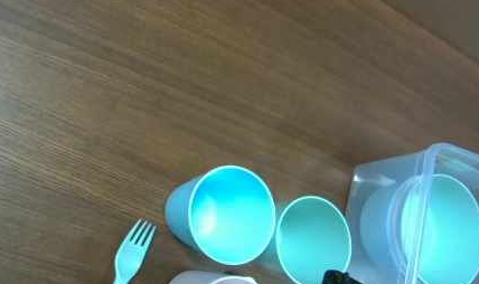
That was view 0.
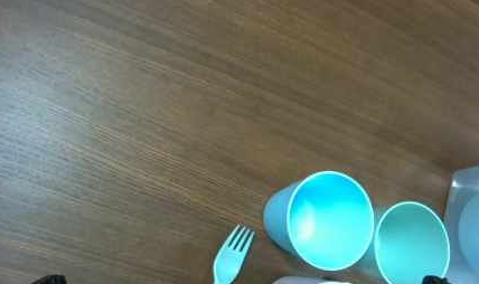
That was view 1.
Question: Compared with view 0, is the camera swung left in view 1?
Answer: Yes.

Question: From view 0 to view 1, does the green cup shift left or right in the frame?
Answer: Right.

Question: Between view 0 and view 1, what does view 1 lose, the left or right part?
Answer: Right.

